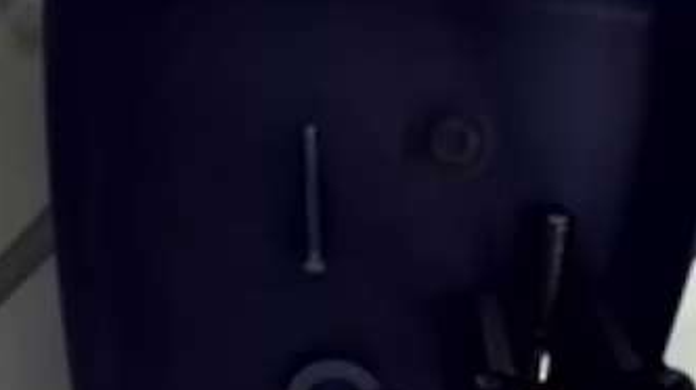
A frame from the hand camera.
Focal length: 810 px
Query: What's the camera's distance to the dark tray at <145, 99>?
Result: 0.163 meters
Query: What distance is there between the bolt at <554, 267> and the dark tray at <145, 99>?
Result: 0.095 meters
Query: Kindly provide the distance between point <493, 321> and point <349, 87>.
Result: 0.056 meters
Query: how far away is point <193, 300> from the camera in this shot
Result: 0.182 meters
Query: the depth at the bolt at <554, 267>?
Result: 0.172 meters
